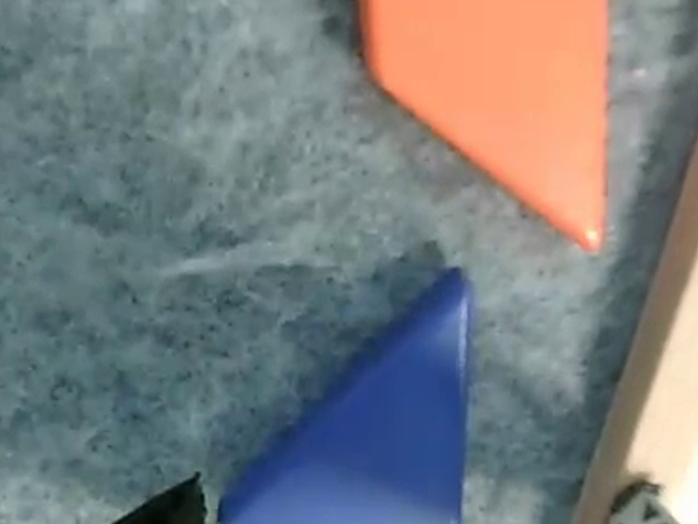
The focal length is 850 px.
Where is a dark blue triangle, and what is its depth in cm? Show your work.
Position in the image: (368, 493)
Endpoints: (246, 470), (461, 479)
Size in pixels = √((461 - 246)² + (479 - 470)²) = 215 px
Actual size ≈ 2.9 cm
Distance = focal length × actual size / size in pixels = 850 × 2.9 / 215 = 11.5 cm
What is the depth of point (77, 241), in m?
0.110
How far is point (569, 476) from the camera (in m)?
0.123
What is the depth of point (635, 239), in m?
0.109
